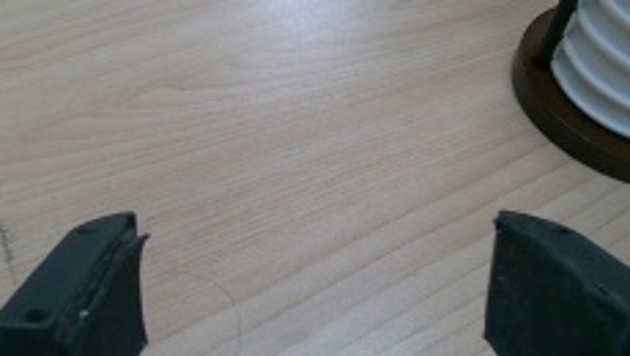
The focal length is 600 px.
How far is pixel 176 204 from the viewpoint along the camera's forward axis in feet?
0.702

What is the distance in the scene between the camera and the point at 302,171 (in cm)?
23.0

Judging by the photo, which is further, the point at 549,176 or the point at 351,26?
the point at 351,26

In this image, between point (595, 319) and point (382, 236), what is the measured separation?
138 mm

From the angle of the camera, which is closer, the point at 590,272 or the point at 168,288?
the point at 590,272

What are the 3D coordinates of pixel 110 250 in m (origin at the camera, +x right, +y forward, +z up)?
(-0.030, 0.085, -0.011)

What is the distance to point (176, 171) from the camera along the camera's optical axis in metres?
0.223

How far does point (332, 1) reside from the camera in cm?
29.8

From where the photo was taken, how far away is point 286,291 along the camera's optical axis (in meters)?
0.196

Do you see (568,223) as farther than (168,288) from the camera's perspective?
Yes

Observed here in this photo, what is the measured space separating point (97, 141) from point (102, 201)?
0.030 m

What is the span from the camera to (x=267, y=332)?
0.611 ft

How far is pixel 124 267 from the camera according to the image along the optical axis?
8.7 centimetres

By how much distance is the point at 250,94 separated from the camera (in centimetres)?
25.2

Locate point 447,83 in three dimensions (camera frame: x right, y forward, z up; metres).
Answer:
(0.057, 0.269, 0.040)

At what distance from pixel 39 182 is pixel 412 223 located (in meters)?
0.138

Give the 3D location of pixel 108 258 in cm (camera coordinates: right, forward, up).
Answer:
(-3.0, 8.3, -1.2)

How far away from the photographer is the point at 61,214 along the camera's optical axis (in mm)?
205

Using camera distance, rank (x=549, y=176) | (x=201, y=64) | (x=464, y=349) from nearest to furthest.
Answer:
(x=464, y=349) → (x=549, y=176) → (x=201, y=64)

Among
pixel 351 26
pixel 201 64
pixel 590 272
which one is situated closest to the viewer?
pixel 590 272

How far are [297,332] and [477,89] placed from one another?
141mm

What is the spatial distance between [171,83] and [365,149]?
8.7 centimetres

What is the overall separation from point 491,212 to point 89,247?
0.568 feet
